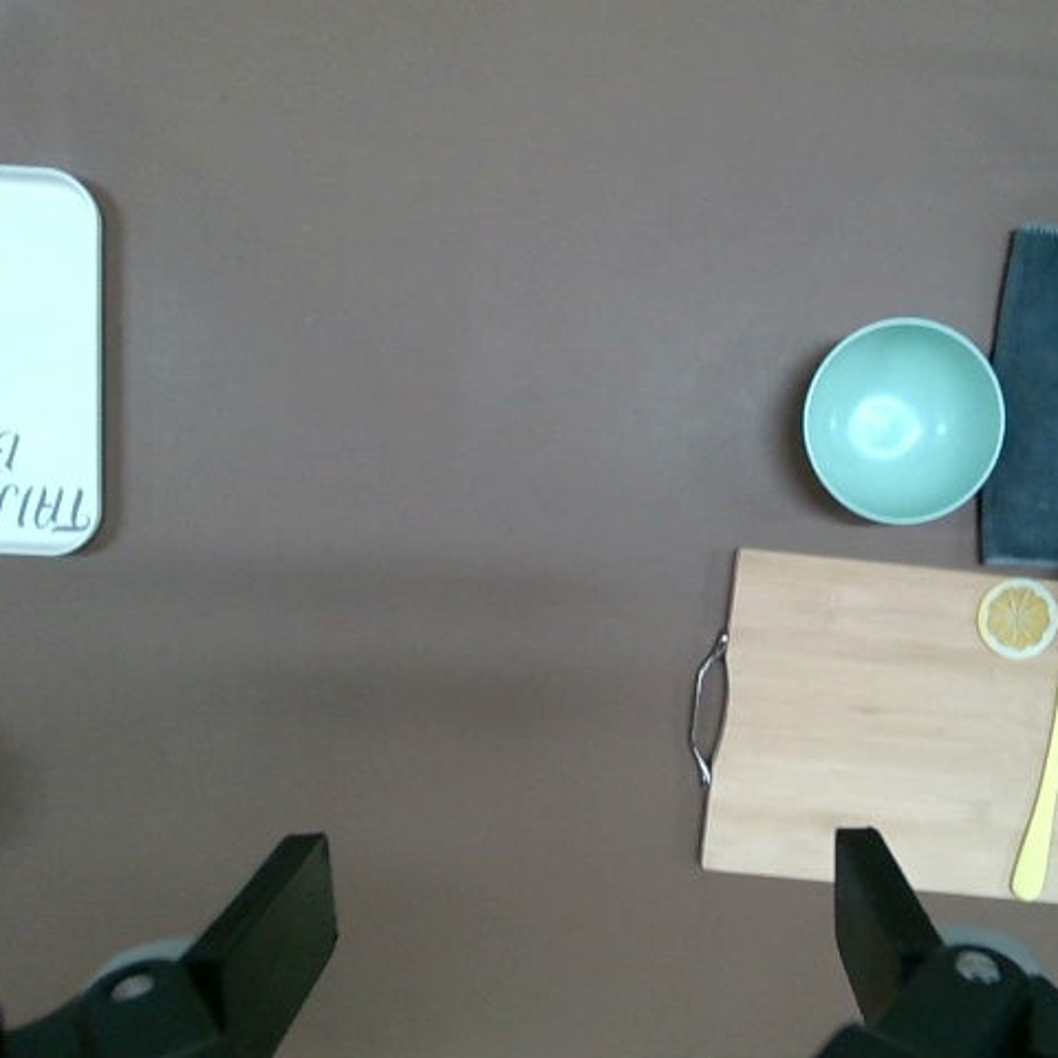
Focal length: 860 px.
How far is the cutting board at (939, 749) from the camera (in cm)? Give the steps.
True span ≈ 23.4 cm
Edge pixels: (926, 889), (956, 570)
Span in pixels = √((956 − 926)² + (889 − 570)²) = 320 px
Distance = focal length × true span ÷ span in pixels = 860 × 23.4 ÷ 320 = 62.9 cm
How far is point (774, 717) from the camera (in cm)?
61.0
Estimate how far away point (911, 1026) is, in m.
0.091
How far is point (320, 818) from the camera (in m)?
0.622
